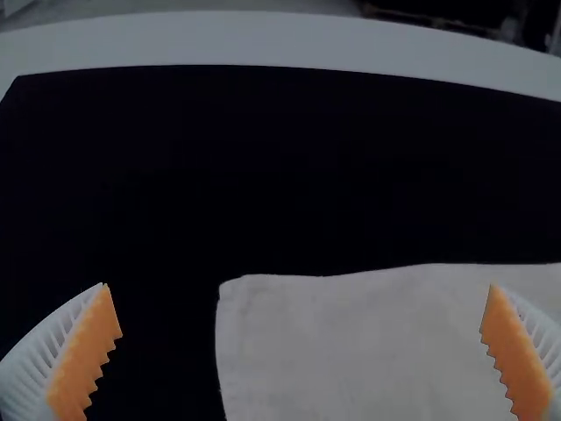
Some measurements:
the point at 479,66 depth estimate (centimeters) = 81.3
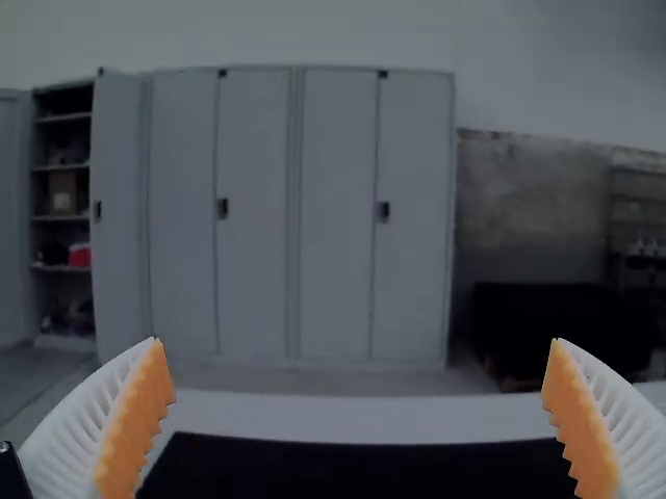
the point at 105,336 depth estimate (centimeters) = 321.6
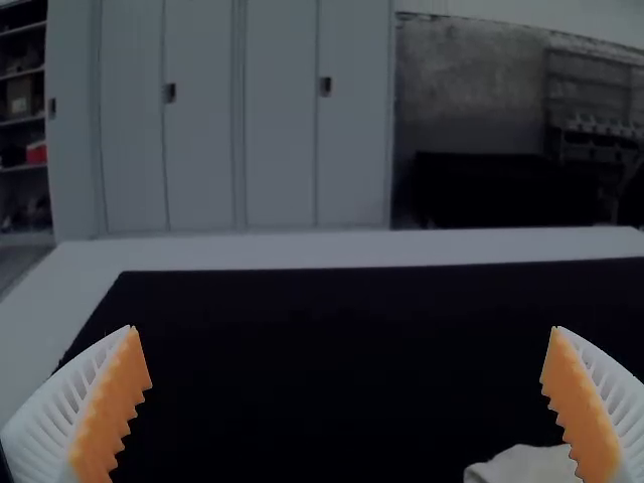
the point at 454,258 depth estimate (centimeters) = 101.1
